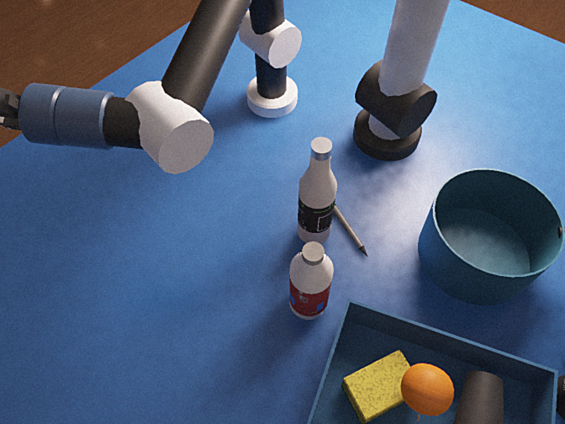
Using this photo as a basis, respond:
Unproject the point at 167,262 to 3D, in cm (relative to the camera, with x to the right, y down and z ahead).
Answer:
(-19.8, 8.6, 82.3)

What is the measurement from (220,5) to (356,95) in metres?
0.339

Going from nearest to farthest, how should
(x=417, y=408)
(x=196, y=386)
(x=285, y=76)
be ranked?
(x=417, y=408) → (x=196, y=386) → (x=285, y=76)

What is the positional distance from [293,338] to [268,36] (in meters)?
0.527

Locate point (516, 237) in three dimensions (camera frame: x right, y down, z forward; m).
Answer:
(0.418, 0.046, 0.839)

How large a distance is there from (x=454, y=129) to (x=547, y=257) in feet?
1.164

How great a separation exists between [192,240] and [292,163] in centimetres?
24.9

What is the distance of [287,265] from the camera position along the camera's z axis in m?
0.817

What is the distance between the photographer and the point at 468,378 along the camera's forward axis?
66.7 cm

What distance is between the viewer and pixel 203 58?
0.619 m

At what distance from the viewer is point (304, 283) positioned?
661 mm

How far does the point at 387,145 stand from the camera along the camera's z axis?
3.013 ft

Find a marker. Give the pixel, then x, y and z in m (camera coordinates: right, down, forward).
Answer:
(349, 230), at (0.119, 0.032, 0.842)

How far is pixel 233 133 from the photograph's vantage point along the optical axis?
986 mm

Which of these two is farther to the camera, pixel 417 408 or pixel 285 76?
pixel 285 76

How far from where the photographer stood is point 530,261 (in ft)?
2.660

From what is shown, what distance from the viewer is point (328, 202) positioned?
736 millimetres

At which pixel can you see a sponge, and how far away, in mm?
(376, 387), 664 mm

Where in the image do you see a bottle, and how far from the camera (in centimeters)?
(310, 281), 65.7 centimeters
